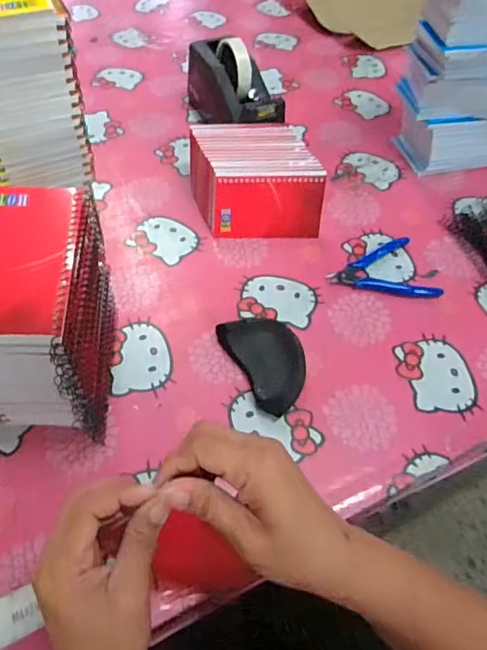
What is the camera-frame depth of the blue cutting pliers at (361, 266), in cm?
57.2
